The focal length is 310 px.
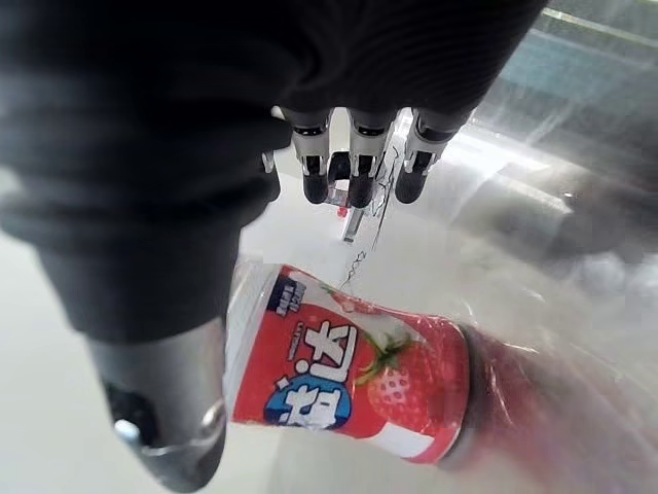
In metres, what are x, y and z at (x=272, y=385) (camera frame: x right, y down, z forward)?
(-0.020, 0.053, 0.130)

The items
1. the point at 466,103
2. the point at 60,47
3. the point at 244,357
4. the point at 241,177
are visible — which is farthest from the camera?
the point at 244,357

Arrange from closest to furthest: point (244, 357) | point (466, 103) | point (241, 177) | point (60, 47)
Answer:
1. point (60, 47)
2. point (241, 177)
3. point (466, 103)
4. point (244, 357)

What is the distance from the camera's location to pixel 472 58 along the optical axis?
6.9cm

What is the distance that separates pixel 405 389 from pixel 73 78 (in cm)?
15.3

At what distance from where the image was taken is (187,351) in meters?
0.069

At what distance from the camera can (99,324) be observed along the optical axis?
0.202ft

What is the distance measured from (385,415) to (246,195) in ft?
0.409

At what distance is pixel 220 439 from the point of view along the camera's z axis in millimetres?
83

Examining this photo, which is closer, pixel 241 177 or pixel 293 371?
pixel 241 177

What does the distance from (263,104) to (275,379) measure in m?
0.107

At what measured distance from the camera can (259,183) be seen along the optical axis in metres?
0.065

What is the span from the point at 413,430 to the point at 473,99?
0.140 m

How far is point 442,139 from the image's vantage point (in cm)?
13.6

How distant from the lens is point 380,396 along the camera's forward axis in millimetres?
142

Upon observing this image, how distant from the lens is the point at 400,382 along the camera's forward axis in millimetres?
145

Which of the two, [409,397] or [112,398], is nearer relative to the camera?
[112,398]

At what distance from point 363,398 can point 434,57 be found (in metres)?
0.128

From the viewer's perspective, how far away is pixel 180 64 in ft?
0.147

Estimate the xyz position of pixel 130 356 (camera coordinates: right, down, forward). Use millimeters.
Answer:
(-40, 21, 65)

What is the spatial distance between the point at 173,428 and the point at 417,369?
4.47 inches

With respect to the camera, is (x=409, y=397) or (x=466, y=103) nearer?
(x=466, y=103)

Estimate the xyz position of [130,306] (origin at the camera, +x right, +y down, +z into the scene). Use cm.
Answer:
(-3.7, 0.9, 6.0)
